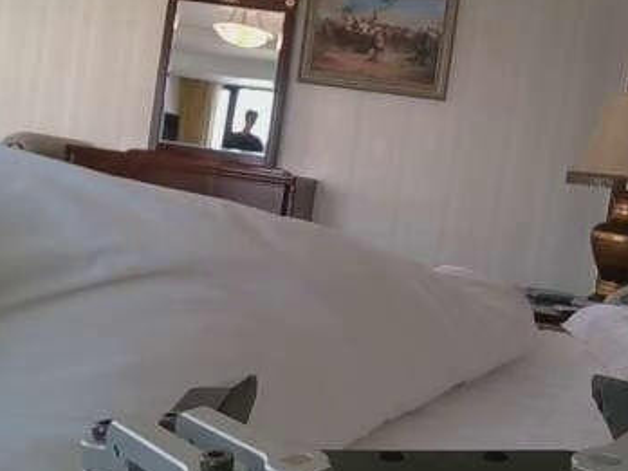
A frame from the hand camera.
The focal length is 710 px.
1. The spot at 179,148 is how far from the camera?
3.909 m
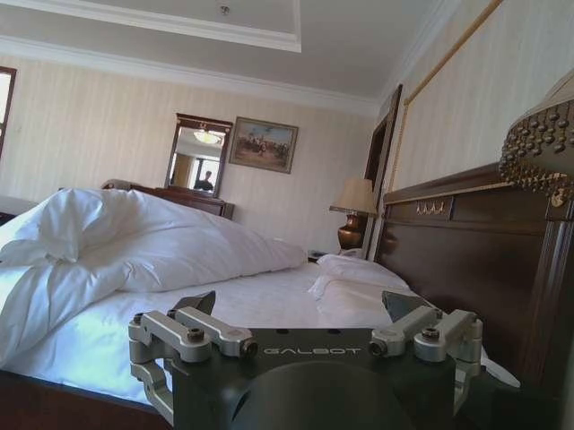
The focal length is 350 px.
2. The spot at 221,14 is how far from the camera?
3.269 m
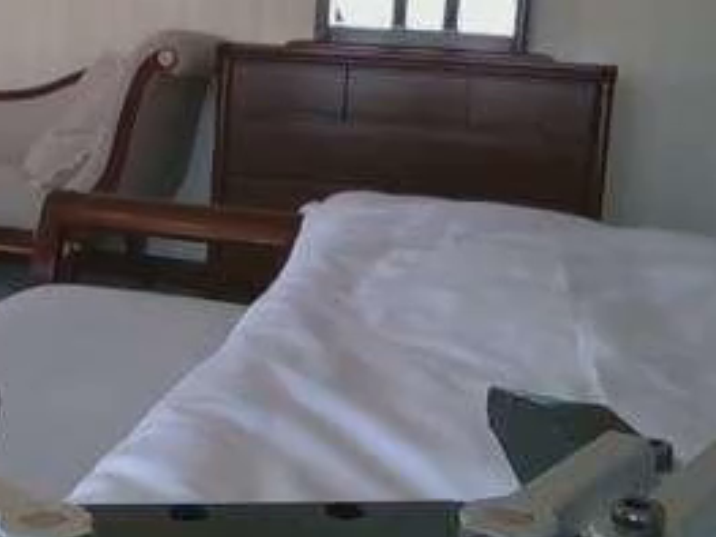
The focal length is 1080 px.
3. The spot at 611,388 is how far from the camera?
0.810 m
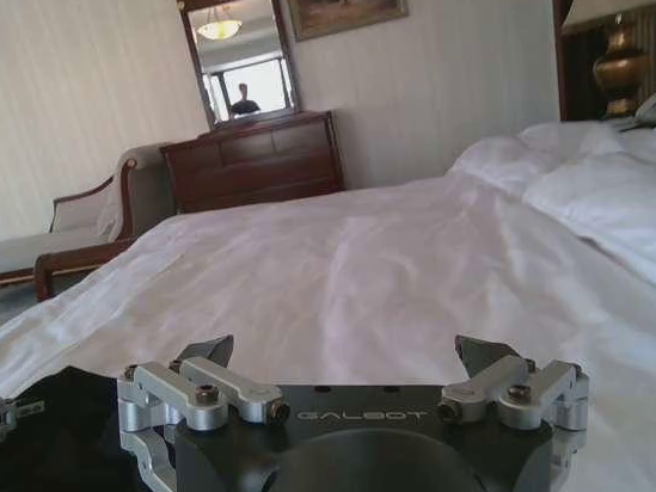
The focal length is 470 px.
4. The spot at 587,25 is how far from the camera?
1.960 m
